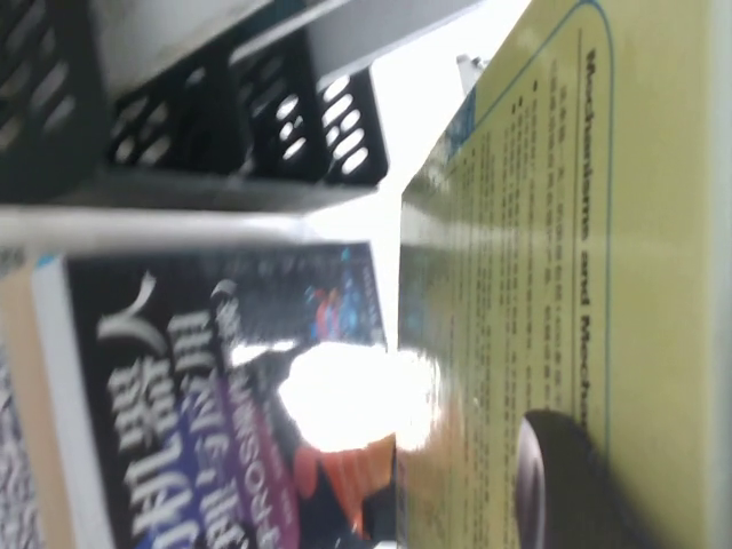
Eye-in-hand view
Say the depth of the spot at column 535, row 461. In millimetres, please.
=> 95 millimetres.
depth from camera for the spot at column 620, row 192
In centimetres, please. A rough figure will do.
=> 9 centimetres.
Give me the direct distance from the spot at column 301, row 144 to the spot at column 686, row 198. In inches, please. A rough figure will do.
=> 16 inches.
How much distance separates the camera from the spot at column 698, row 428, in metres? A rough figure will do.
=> 0.07 metres.
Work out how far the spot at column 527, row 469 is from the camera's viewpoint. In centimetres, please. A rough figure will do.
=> 10 centimetres.
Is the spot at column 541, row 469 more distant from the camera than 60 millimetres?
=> Yes.
